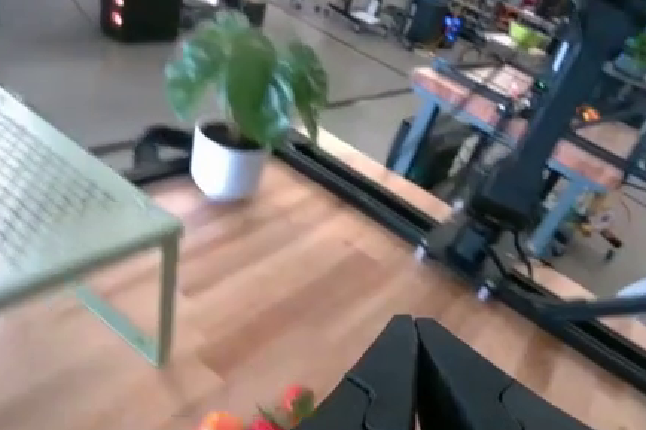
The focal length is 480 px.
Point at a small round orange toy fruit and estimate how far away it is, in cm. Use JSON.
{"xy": [221, 426], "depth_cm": 36.3}
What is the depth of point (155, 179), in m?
0.62
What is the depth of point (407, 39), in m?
5.79
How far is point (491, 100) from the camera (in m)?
1.62
